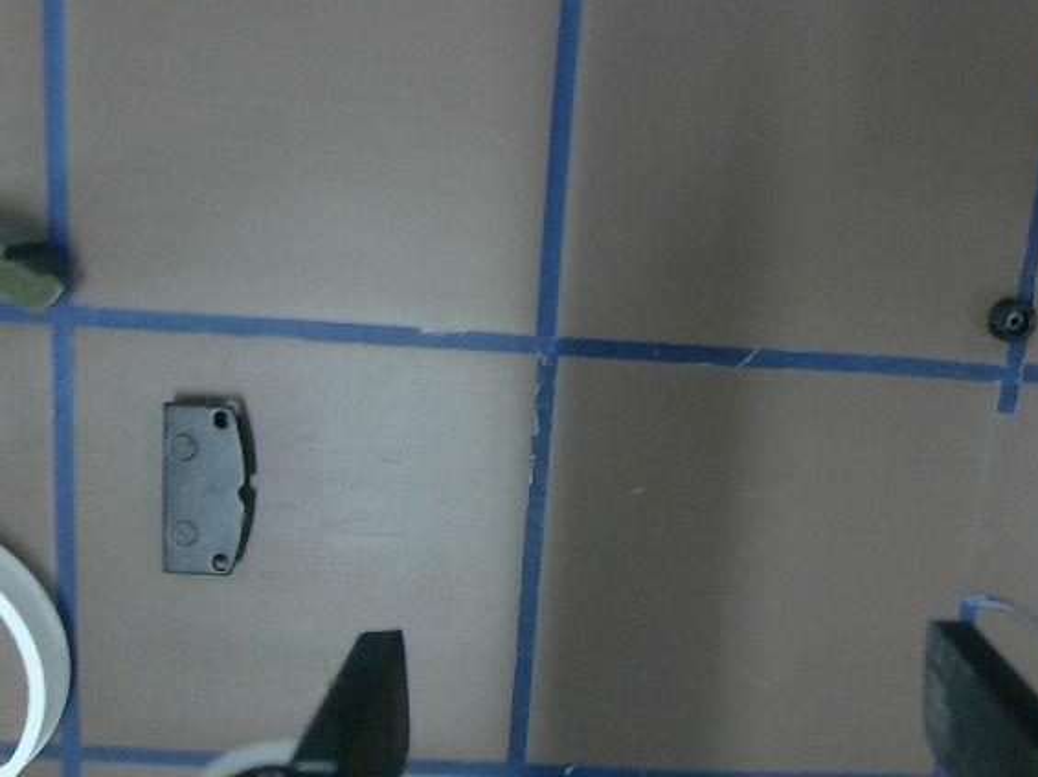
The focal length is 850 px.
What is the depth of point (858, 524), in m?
0.421
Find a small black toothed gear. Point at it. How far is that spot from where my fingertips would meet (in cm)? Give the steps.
Where the fingertips would meet: pixel (658, 644), depth ≈ 16.0 cm
Small black toothed gear: pixel (1015, 316), depth ≈ 40.3 cm
Ahead = object depth - fingertip depth = 40.3 - 16.0 = 24.3 cm
Right of the fingertips ≈ 18.7 cm
Down from the fingertips ≈ -6.7 cm
Total distance = √(ahead² + right² + down²) = √(24.3² + 18.7² + (-6.7)²) = 31.4 cm
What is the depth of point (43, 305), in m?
0.374
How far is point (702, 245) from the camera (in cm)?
39.1
